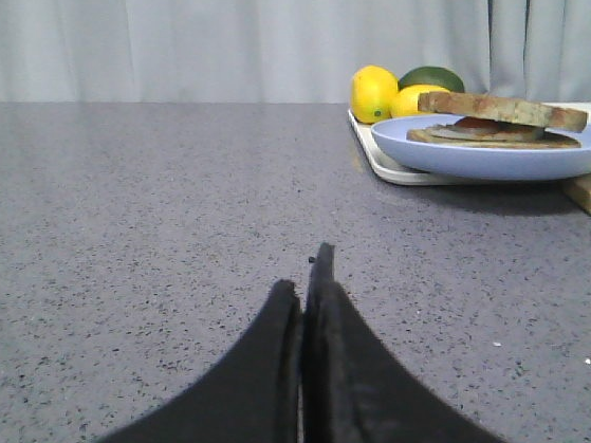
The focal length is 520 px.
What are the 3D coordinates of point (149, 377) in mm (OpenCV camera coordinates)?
(-68, 73, 251)

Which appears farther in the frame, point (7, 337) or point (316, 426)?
point (7, 337)

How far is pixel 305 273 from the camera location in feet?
1.09

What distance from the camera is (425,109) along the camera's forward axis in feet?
1.49

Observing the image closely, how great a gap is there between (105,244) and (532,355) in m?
0.28

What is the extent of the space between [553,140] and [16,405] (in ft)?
1.45

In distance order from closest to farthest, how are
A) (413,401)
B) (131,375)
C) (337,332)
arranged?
(413,401), (337,332), (131,375)

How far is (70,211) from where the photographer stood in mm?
423

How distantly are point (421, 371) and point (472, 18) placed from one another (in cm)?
61.1

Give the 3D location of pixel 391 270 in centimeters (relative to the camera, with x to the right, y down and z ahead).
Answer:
(6.2, 3.1, 33.3)

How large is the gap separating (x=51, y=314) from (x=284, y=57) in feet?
1.79

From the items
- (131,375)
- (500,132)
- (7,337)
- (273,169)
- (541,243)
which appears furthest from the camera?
(273,169)

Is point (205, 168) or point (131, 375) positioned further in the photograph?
point (205, 168)

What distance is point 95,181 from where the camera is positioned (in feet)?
1.58

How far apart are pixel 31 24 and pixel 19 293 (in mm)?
537

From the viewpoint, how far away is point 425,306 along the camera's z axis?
29.8 centimetres

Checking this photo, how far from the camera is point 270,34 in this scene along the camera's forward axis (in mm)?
728

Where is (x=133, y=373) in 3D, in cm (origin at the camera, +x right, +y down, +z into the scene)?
(-7.6, 7.2, 25.3)

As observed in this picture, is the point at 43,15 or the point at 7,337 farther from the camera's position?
the point at 43,15

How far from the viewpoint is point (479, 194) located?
1.469 ft

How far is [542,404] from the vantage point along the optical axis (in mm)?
232

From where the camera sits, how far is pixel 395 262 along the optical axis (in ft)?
1.12

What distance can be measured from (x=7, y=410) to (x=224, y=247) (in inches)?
6.43
